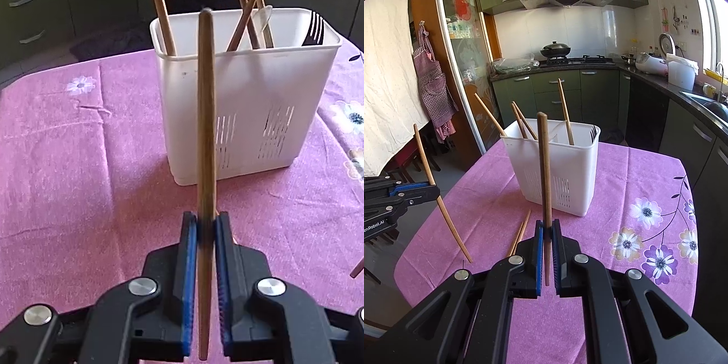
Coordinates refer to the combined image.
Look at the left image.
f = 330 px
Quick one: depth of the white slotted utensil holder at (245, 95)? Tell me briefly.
The camera is separated from the white slotted utensil holder at (245, 95) by 242 millimetres.
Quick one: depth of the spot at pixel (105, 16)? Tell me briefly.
The camera is separated from the spot at pixel (105, 16) by 1668 millimetres.
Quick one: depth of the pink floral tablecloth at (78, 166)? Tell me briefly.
The camera is separated from the pink floral tablecloth at (78, 166) by 354 millimetres.
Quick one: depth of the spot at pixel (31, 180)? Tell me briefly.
The camera is separated from the spot at pixel (31, 180) by 344 millimetres.
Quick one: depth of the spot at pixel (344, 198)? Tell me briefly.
The camera is separated from the spot at pixel (344, 198) by 320 millimetres.
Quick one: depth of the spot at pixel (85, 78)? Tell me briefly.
The camera is separated from the spot at pixel (85, 78) by 445 millimetres.
